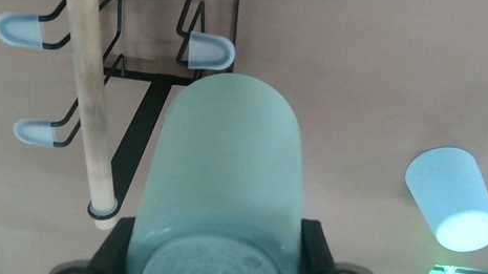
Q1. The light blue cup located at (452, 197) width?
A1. approximately 6.7 cm

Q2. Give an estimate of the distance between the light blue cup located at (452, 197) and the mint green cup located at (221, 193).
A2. approximately 33.3 cm

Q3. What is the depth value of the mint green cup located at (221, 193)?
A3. approximately 13.2 cm

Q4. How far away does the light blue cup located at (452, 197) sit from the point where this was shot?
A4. approximately 38.6 cm

